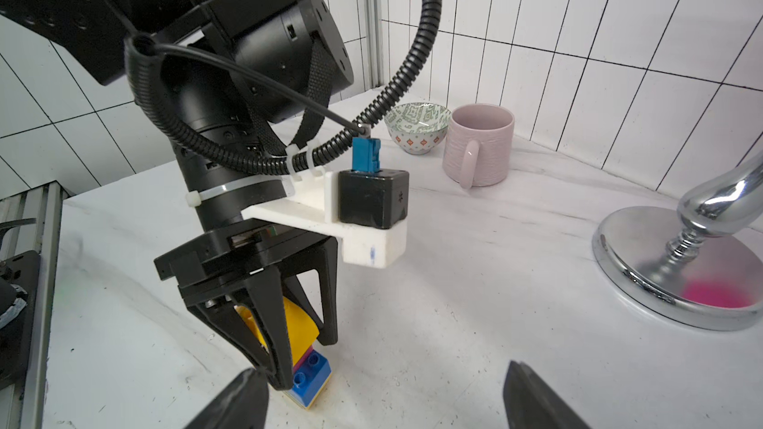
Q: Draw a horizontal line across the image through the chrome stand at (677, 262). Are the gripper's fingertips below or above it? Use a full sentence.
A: The gripper's fingertips appear below the chrome stand at (677, 262) in the image.
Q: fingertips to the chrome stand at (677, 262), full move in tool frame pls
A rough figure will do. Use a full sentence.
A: Using the gripper's own axes, the move from the fingertips to the chrome stand at (677, 262) is 0.30 meters to the right, 0.10 meters down and 0.20 meters forward.
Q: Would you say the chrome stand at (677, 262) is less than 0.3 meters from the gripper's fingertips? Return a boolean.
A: False
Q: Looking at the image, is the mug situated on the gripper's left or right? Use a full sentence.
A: Measured against the claw, the mug lies right.
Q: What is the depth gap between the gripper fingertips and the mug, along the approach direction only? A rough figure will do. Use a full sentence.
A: The remaining forward travel before the fingers are even with the mug is 0.33 meters.
